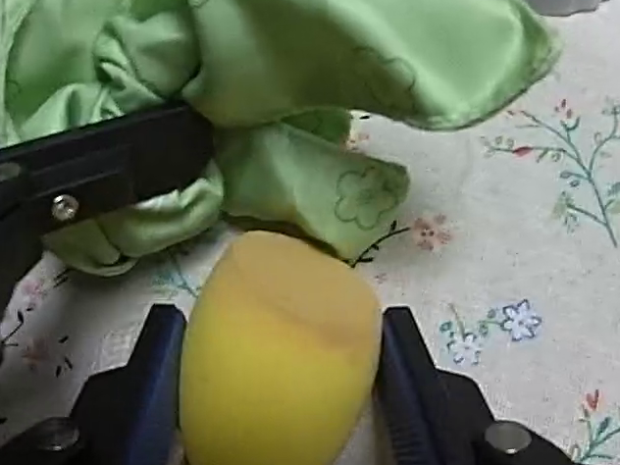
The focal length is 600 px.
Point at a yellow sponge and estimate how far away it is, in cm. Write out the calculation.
Pixel: (284, 325)
Edge pixels: (182, 359), (363, 405)
Size in pixels = sqrt((363 - 182)^2 + (405 - 359)^2) = 187 px
Physical size ≈ 3.4 cm
Depth = focal length * physical size / size in pixels = 600 * 3.4 / 187 = 10.9 cm
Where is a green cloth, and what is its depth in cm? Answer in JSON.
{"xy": [284, 28], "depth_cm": 10.5}
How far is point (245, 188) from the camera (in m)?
0.138
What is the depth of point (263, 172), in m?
0.131
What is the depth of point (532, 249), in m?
0.134
